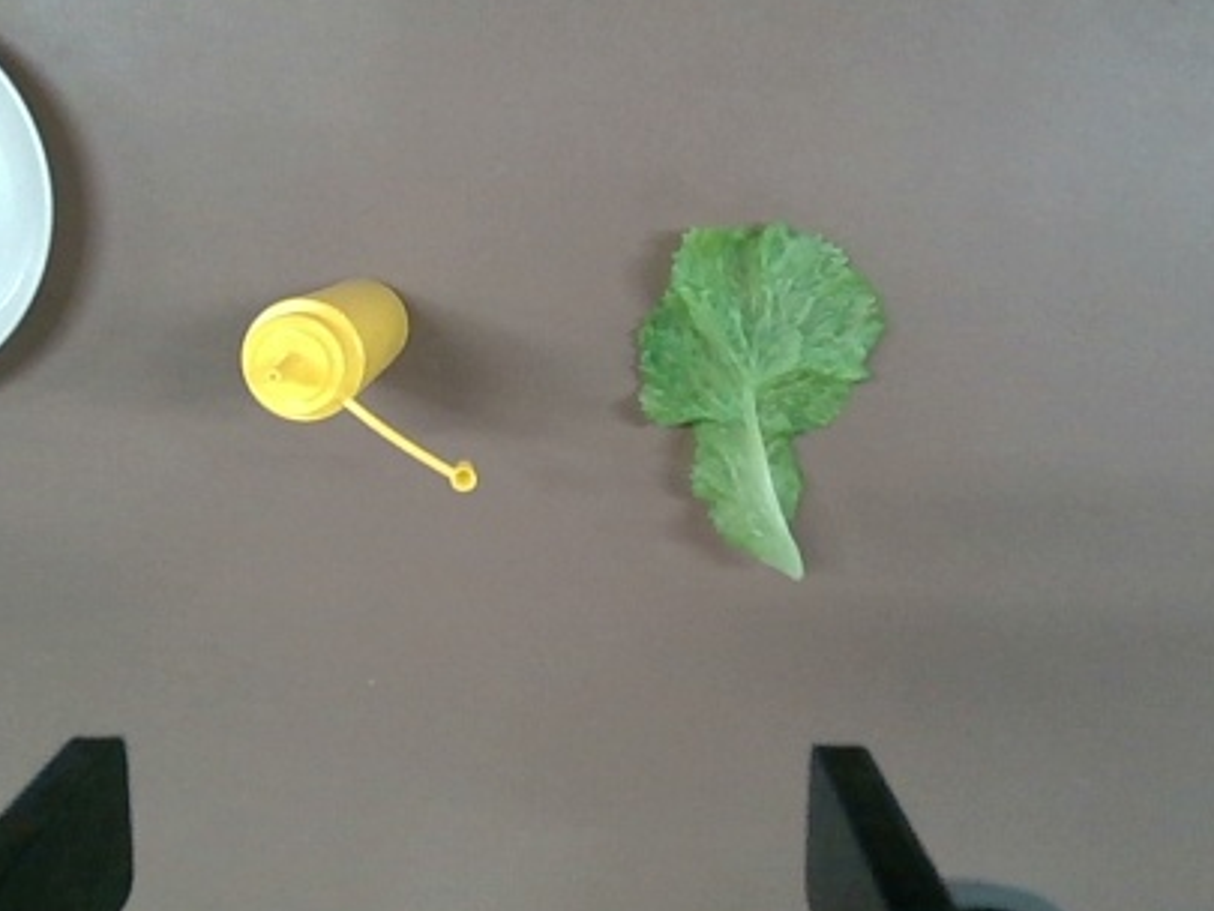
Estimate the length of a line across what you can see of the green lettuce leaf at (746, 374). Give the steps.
Real span: about 14.2 cm
Edge pixels: (704, 504), (794, 231)
Span in the image = sqrt((794 - 704)^2 + (504 - 231)^2) = 287 px
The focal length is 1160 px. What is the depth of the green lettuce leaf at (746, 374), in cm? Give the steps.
Distance from the camera = focal length * real span / span in the image = 1160 * 14.2 / 287 = 57.4 cm
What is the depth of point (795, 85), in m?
0.568
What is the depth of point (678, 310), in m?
0.575
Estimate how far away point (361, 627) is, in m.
0.609
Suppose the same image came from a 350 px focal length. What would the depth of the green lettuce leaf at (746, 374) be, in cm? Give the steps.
Distance from the camera = focal length * real span / span in the image = 350 * 14.2 / 287 = 17.3 cm
